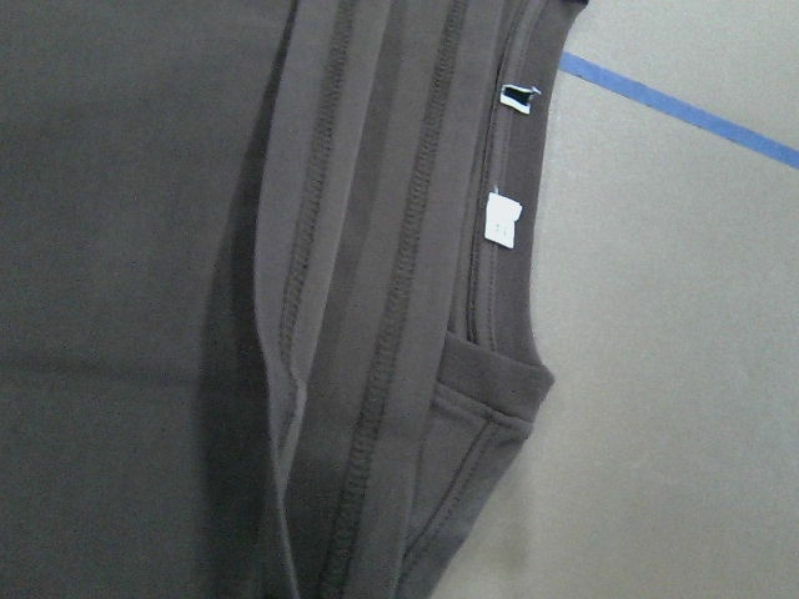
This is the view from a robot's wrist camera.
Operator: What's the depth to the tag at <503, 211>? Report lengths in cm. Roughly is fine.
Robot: About 21 centimeters
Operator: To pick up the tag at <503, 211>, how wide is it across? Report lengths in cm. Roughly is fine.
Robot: About 1 centimeter
